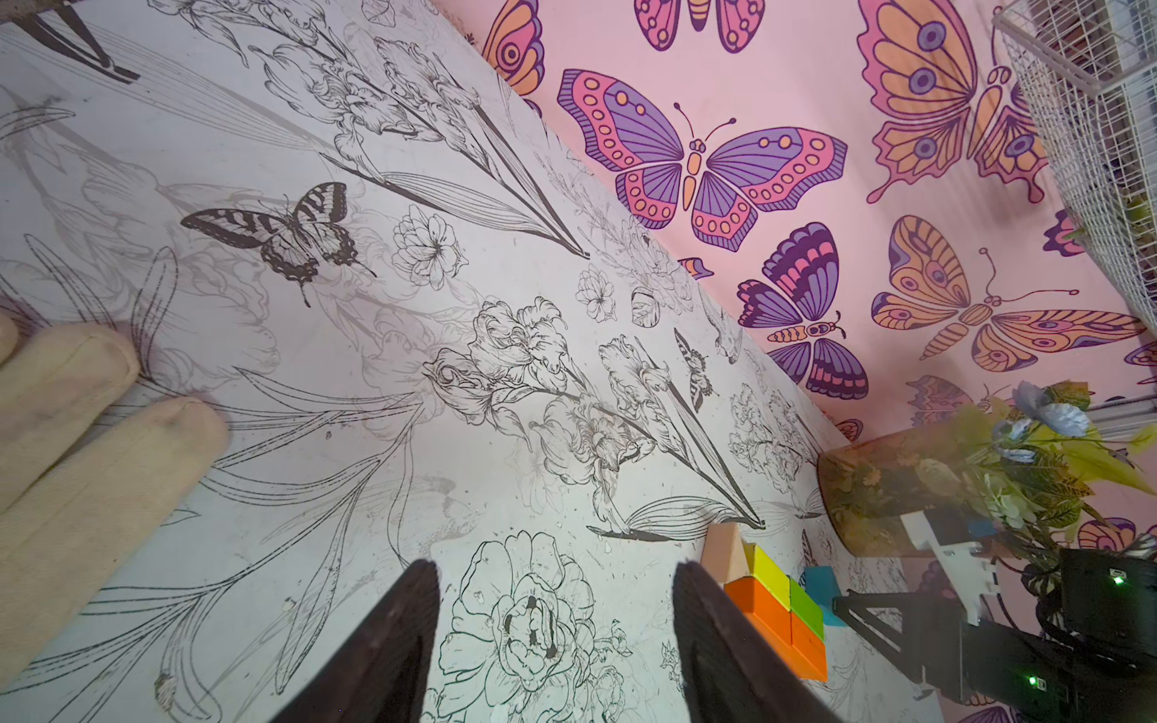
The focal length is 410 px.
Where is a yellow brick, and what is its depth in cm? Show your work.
Pixel: (765, 570)
Opposite edges: (744, 550), (789, 595)
Size in the image = √((789 - 744)² + (595 - 550)²) = 64 px
Physical size ≈ 6.0 cm
Distance = focal length × physical size / size in the image = 410 × 6.0 / 64 = 38.4 cm
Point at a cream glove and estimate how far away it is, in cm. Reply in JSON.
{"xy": [82, 505], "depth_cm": 14.2}
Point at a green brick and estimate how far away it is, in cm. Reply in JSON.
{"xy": [805, 608], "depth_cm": 38.4}
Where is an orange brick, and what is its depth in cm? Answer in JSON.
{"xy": [809, 646], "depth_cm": 36.5}
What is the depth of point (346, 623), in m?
0.186
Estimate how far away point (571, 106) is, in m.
0.475
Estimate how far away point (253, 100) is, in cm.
25.3
